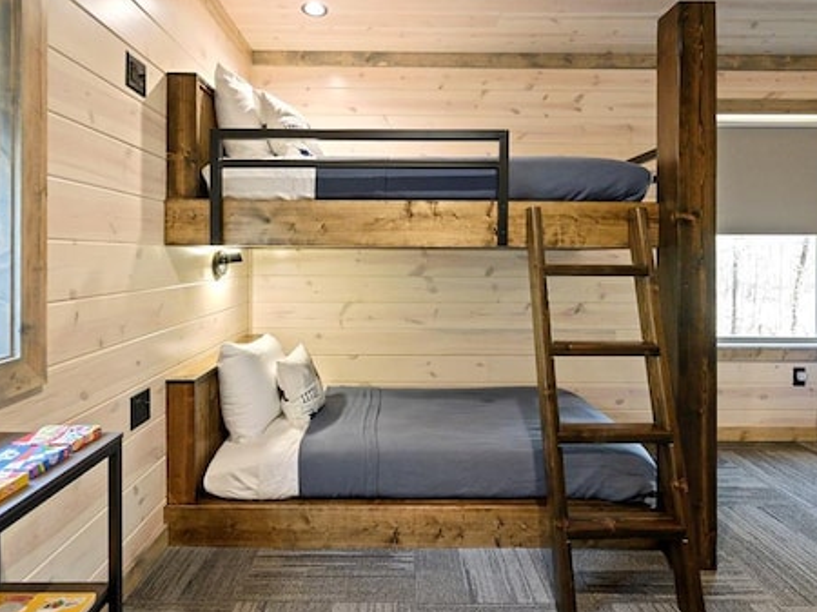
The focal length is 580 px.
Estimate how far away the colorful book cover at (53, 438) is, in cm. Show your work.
Opposite edges: (21, 437), (98, 438)
Physical span ≈ 17.8 cm
Span in pixels = √((98 - 21)² + (438 - 437)²) = 77 px
Depth = focal length · physical span / span in pixels = 580 · 17.8 / 77 = 134.1 cm
